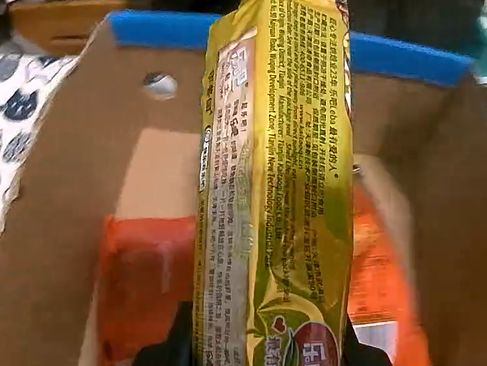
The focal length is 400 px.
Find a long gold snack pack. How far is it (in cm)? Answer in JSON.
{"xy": [278, 226], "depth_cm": 8.4}
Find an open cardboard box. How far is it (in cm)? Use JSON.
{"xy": [464, 239], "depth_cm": 20.1}
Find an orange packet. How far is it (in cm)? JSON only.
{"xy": [144, 285], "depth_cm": 22.2}
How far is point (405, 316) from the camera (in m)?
0.177
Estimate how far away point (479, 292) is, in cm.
17.8
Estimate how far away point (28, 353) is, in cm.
16.0
